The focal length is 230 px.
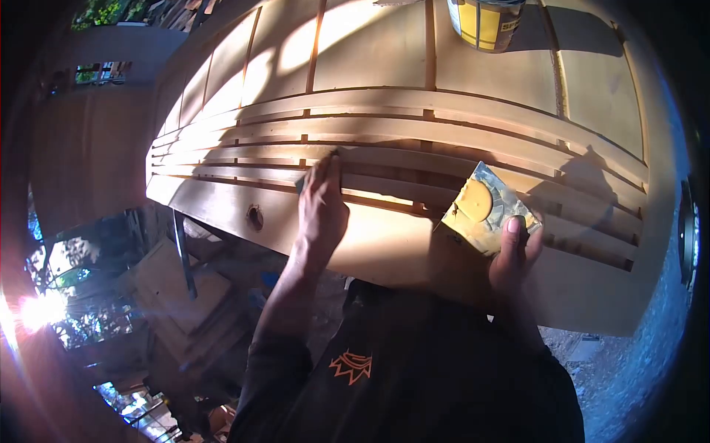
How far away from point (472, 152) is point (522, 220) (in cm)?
12.6

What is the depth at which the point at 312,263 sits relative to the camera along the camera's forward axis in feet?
0.95

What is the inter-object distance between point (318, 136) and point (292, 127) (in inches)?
2.33

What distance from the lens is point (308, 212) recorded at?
30.1 centimetres

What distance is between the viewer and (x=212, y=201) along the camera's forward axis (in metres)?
0.56

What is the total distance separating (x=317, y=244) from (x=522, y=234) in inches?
10.01

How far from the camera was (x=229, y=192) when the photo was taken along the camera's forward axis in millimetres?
515

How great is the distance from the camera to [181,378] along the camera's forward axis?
4.683ft

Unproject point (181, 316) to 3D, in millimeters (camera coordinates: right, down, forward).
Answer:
(-1629, 834, 1653)

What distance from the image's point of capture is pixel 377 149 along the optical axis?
0.34m

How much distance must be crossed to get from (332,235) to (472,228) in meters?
0.18

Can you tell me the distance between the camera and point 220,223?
56.2 cm

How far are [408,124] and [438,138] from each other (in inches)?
1.93

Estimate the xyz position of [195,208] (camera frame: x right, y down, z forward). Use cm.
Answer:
(-51.0, -7.4, 62.8)

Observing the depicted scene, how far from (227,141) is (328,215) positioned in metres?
0.41

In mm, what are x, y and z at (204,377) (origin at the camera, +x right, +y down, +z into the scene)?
(-1454, 1477, 1581)

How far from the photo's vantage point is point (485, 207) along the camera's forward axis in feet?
0.72

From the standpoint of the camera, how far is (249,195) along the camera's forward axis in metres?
0.48

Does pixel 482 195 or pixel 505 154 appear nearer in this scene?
pixel 482 195
